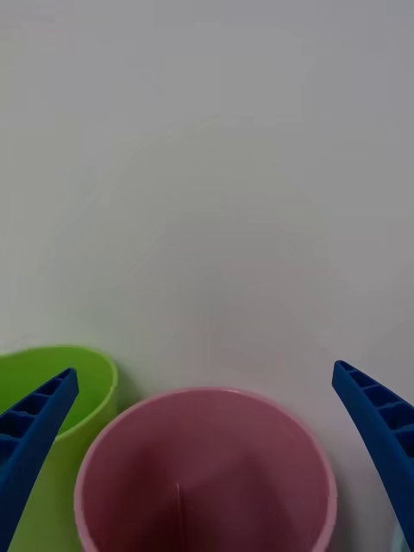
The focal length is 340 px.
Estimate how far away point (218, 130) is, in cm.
24.2
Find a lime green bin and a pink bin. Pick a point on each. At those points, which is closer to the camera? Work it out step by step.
Lime green bin: pixel (47, 518), depth ~ 26.4 cm
Pink bin: pixel (203, 468), depth ~ 30.5 cm
Compare the depths: 26.4 < 30.5
Closer: lime green bin
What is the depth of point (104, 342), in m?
0.363
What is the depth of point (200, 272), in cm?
28.2
